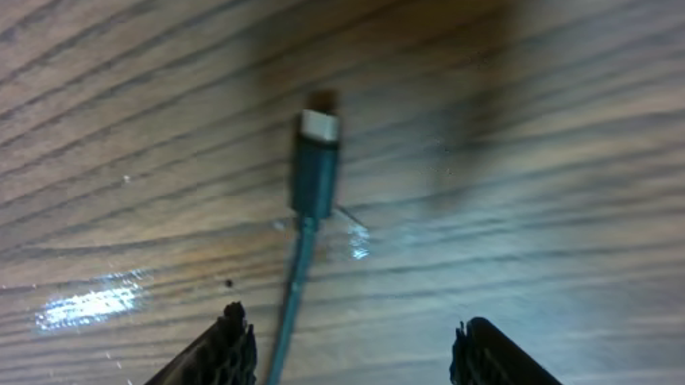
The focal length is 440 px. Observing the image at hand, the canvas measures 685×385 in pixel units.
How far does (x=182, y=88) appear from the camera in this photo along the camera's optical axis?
4.29 inches

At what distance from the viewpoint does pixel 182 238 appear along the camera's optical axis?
0.434 feet

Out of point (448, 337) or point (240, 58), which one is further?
point (448, 337)

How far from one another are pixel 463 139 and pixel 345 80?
0.032 m

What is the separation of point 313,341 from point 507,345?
3.22 inches

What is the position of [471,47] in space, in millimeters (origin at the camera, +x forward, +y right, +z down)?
(94, 28, -32)

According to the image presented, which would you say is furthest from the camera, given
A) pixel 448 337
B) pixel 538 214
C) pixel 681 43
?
pixel 448 337

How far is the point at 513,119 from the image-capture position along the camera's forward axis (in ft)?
0.328

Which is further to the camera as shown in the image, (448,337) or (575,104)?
(448,337)

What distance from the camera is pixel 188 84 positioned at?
0.108 metres

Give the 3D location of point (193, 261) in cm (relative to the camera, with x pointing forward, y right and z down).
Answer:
(13.6, -4.5, 2.1)

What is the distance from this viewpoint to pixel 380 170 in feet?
0.367

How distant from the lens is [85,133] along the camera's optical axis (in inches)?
4.71

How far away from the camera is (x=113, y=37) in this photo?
0.105 metres

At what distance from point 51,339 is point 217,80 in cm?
12.4

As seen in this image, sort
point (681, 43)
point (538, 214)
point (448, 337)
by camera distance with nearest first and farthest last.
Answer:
point (681, 43) < point (538, 214) < point (448, 337)

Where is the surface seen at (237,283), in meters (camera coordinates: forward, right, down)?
(0.138, -0.032, 0.028)

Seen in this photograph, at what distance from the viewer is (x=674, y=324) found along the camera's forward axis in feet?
0.398

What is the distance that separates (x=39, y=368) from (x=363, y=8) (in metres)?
0.179

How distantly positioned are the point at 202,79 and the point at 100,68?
26mm

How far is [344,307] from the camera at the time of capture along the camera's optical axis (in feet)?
0.447

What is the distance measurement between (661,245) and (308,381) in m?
0.118

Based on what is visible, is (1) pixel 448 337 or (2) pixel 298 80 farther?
(1) pixel 448 337
